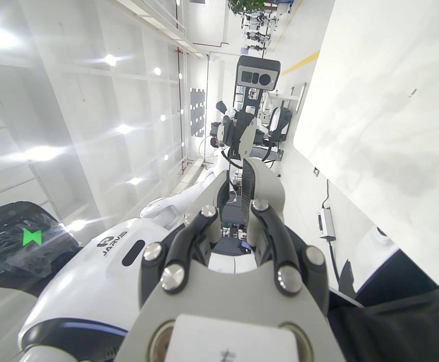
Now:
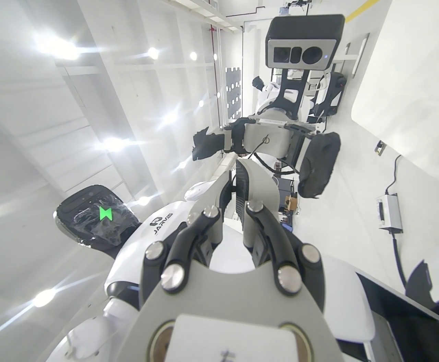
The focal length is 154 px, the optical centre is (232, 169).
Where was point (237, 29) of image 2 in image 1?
[203, 56]
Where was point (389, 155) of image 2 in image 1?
[322, 177]
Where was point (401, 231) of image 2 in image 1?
[334, 238]
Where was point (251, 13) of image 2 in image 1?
[216, 46]
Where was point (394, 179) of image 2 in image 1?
[327, 196]
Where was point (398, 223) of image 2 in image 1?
[332, 232]
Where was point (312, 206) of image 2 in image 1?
hidden
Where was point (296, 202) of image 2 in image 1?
hidden
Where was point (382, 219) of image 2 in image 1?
[321, 229]
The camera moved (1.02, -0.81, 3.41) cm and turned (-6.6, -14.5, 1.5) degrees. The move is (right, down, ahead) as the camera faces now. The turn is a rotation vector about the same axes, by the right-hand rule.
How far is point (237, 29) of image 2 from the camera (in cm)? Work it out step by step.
Match in image 1: (203, 56)
Lens distortion: small
With the camera's turn undone = (203, 56) rotated by (6.6, 14.5, -1.5) degrees = (238, 29)
Shift in x = 238 − 237 = 1 px, too small to triangulate
Estimated depth ≈ 583.6 cm
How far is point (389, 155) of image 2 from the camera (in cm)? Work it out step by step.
Match in image 1: (322, 177)
Lens distortion: small
With the camera's turn undone = (322, 177) rotated by (6.6, 14.5, -1.5) degrees = (385, 155)
Shift in x = 385 − 389 = -4 px, too small to triangulate
Estimated depth ≈ 141.0 cm
